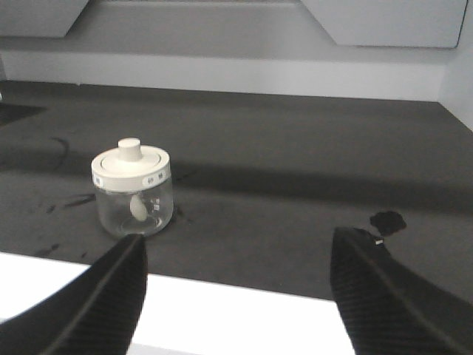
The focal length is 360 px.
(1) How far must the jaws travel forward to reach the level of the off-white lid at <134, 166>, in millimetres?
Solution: I'd say 254 mm.
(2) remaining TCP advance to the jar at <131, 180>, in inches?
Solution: Around 9.3 in forward.
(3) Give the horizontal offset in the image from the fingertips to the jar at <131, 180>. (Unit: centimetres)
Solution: Probably 10.3 cm to the left.
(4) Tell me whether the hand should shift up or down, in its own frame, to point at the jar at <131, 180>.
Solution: For pointing at the jar at <131, 180>, the required vertical shift in the gripper's frame is down.
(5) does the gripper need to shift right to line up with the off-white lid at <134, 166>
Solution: No
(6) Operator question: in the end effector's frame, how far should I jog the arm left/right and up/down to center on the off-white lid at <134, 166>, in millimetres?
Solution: The gripper should go 105 mm to the left and 66 mm down.
